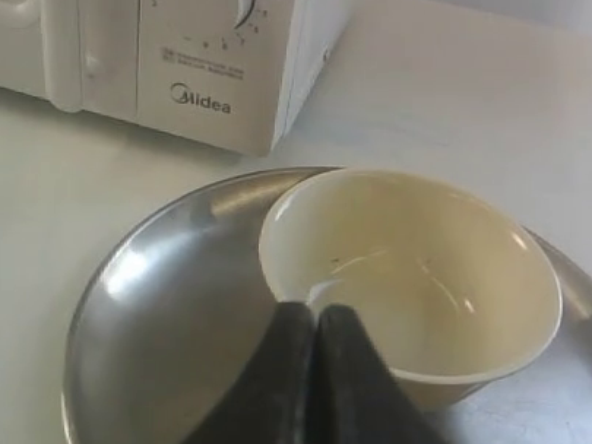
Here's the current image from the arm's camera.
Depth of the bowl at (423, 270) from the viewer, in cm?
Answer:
About 36.3 centimetres.
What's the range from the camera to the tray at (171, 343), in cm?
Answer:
I'd say 32.6 centimetres.
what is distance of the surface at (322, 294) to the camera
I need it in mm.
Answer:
355 millimetres from the camera.
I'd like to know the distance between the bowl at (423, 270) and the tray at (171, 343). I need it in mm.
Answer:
Roughly 128 millimetres.
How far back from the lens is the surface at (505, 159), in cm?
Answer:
It's about 50.6 centimetres away.
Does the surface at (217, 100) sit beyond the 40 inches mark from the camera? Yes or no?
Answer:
no
